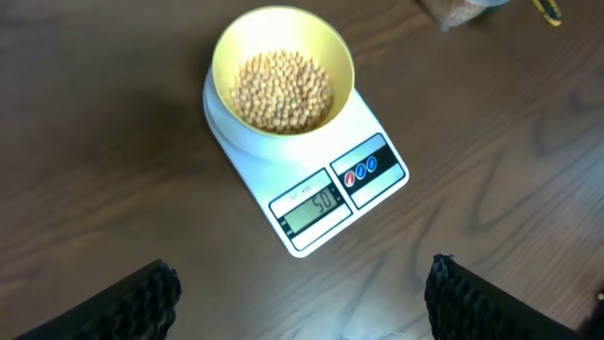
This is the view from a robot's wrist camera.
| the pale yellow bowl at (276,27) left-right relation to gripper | left |
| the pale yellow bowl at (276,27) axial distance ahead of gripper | 9.5 in |
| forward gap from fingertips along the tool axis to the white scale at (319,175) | 7.9 in |
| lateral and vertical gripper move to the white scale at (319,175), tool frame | right: 0.6 in; down: 2.6 in |
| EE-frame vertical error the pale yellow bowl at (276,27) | up: 2.6 in |
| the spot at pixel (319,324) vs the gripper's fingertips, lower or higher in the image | lower |
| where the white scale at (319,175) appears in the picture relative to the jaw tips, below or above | above |
